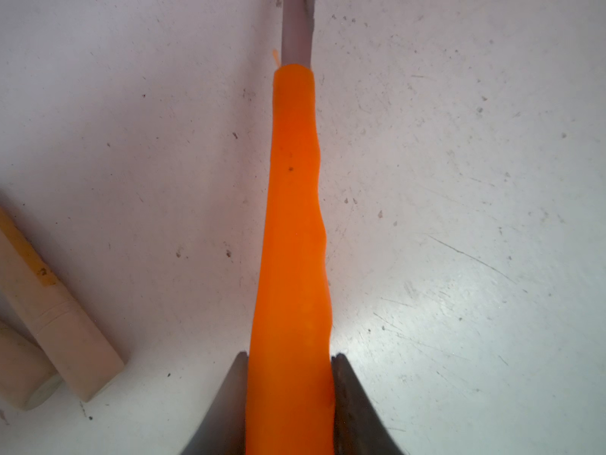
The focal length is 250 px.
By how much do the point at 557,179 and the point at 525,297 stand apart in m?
0.060

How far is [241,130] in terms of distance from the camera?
0.145 metres

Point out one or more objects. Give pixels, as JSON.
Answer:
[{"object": "curved grey blade", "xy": [297, 36]}]

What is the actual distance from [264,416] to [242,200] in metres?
0.104

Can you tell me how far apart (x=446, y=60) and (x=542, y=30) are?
5.0cm

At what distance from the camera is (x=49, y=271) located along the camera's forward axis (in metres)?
0.140

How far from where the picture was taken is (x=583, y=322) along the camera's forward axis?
0.144 m

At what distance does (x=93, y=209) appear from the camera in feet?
0.484

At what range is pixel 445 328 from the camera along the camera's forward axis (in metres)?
0.146

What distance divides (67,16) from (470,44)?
238 millimetres

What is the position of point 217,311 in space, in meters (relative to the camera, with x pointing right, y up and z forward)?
(-0.051, -0.046, 0.148)

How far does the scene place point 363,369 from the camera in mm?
147

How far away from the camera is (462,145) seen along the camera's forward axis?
143 millimetres

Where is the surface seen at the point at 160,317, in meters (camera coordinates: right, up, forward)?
(-0.086, -0.051, 0.148)

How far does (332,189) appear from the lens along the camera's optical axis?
14.4 centimetres
